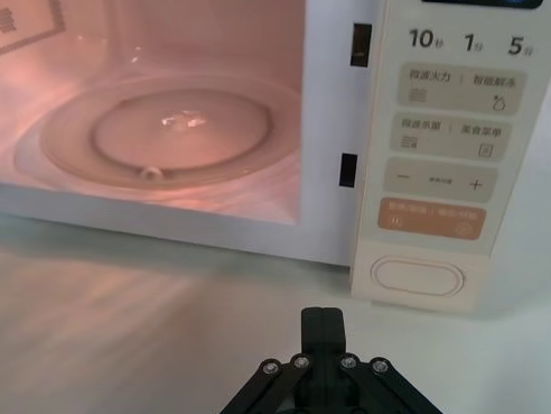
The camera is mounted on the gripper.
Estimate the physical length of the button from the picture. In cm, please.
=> around 6.5 cm
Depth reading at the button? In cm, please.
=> around 31.4 cm
